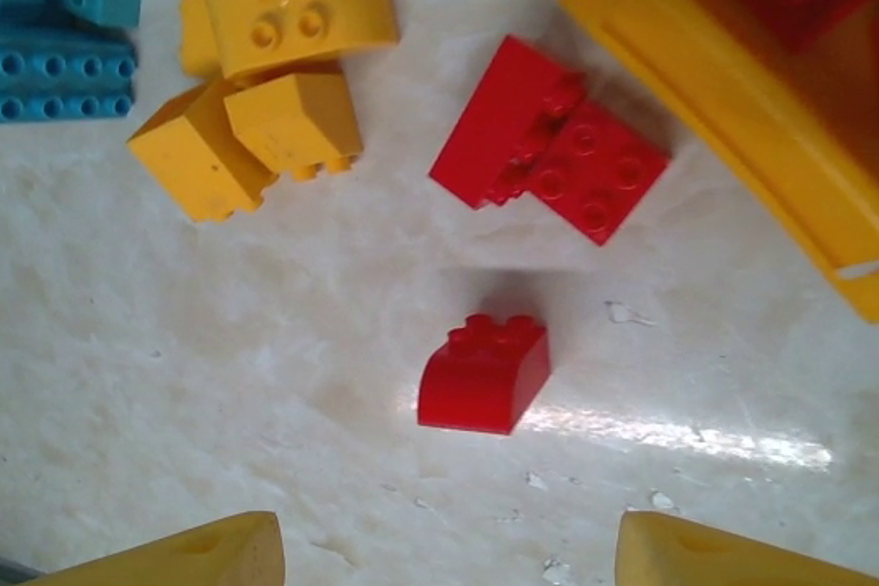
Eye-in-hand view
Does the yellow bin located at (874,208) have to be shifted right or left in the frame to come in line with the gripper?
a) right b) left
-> b)
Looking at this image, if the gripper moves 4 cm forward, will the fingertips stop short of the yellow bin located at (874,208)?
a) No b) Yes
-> b)
